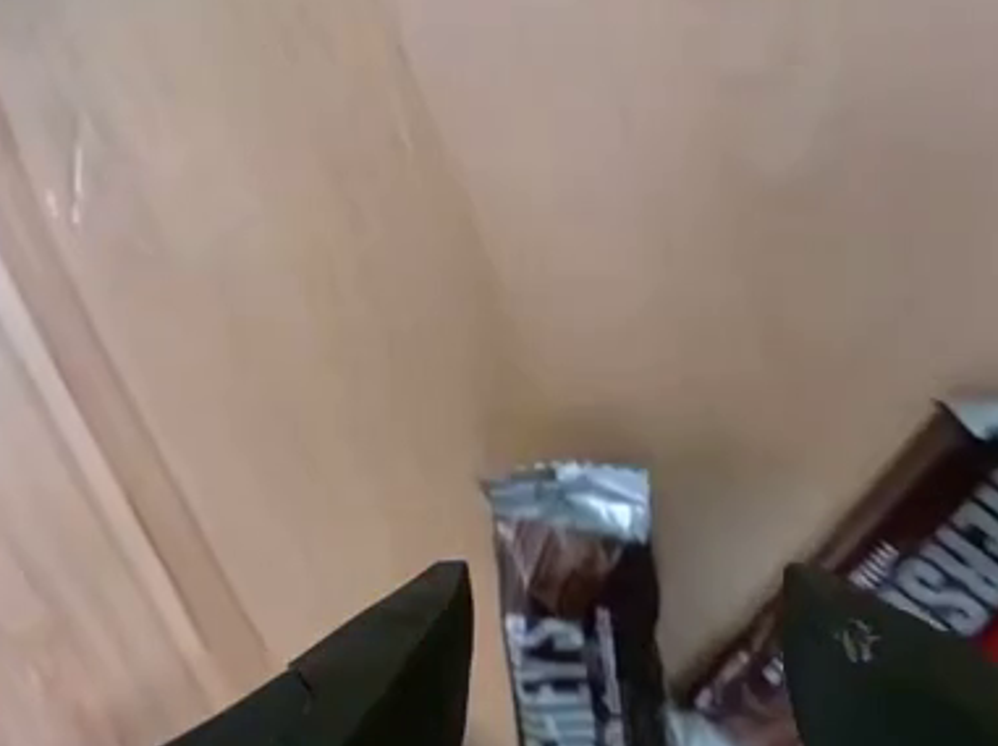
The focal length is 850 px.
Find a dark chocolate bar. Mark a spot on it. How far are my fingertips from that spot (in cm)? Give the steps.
Where the fingertips would meet: pixel (636, 608), depth ≈ 11.0 cm
Dark chocolate bar: pixel (572, 506), depth ≈ 14.0 cm
Ahead = object depth − fingertip depth = 14.0 − 11.0 = 3.0 cm
Right of the fingertips ≈ -0.8 cm
Down from the fingertips ≈ -1.1 cm
Total distance = √(ahead² + right² + down²) = √(3.0² + (-0.8)² + (-1.1)²) = 3.3 cm
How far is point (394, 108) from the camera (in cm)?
13.9
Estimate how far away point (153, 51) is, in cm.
14.3
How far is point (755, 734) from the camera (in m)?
0.151
